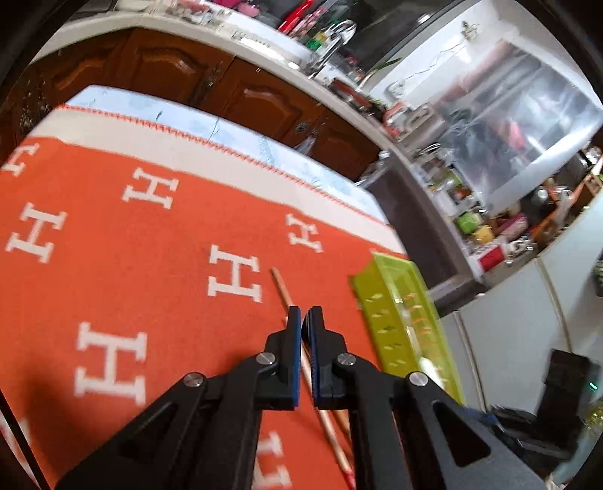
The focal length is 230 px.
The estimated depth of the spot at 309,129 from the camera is 76 cm.
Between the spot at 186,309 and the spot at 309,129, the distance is 80 cm.
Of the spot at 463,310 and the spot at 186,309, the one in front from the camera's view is the spot at 186,309.
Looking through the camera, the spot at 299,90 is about 62 cm away.
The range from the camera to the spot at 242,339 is 16 cm.
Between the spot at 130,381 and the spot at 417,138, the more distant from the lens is the spot at 417,138.
